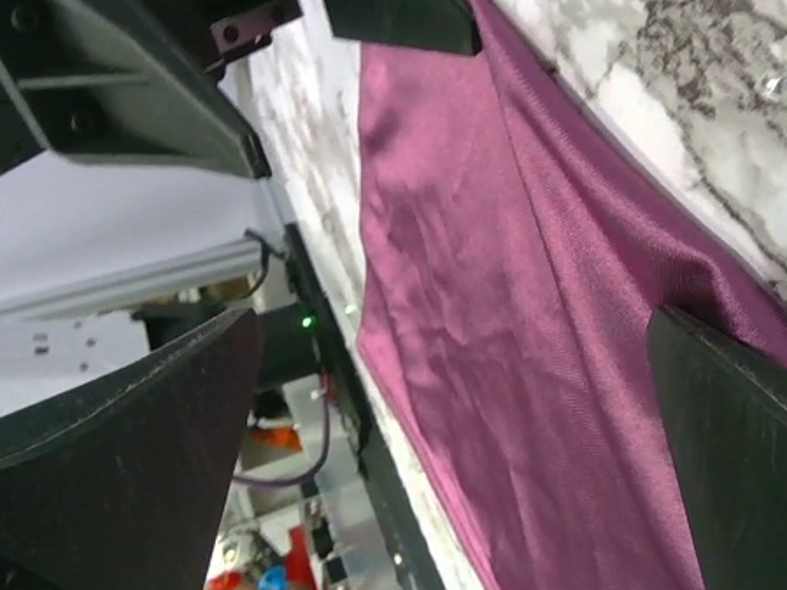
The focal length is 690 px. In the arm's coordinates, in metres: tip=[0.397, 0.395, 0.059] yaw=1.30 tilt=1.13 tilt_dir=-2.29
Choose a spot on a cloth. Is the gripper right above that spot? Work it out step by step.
Cloth: pixel (524, 252)
Spot straight below the gripper: (593, 280)
Gap right in the picture ≈ -0.038 m
Gap up in the picture ≈ -0.013 m (measured parallel to the ground, though from here the point appears above the landing spot)
Picture right, in the arm's axes = (cos(yaw), sin(yaw)) = (cos(1.30), sin(1.30)) = (0.267, 0.964)
Picture up, in the arm's axes = (-sin(yaw), cos(yaw)) = (-0.964, 0.267)
Move = gap right × picture right + gap up × picture up = -0.038 × (0.267, 0.964) + (-0.013) × (-0.964, 0.267) = (0.002, -0.040) m
Target = tip + move = (0.397, 0.395) + (0.002, -0.040) = (0.399, 0.355) m
Length of the move = √(0.002² + (-0.040)²) = 0.040 m
Lined up (within 0.02 m)? 0.040 ≥ 0.02, so no
